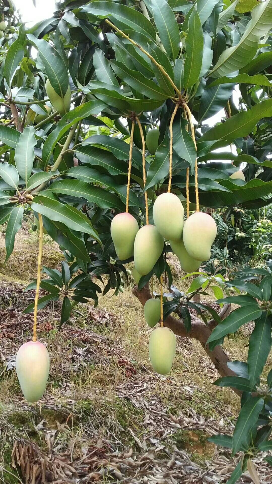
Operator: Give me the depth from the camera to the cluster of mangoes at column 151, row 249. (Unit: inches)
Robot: 39.2
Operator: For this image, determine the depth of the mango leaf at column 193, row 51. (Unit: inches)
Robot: 38.6
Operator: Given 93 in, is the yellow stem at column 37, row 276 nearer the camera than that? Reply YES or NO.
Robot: YES
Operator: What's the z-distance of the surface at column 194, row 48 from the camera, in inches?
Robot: 38.6
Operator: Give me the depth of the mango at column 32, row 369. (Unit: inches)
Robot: 39.2
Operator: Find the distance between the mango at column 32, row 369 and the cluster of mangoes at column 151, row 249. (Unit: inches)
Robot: 13.4
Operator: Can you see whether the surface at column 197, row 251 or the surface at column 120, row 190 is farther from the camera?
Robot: surface at column 120, row 190
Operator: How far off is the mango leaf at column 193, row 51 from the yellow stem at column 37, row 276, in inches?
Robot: 21.3
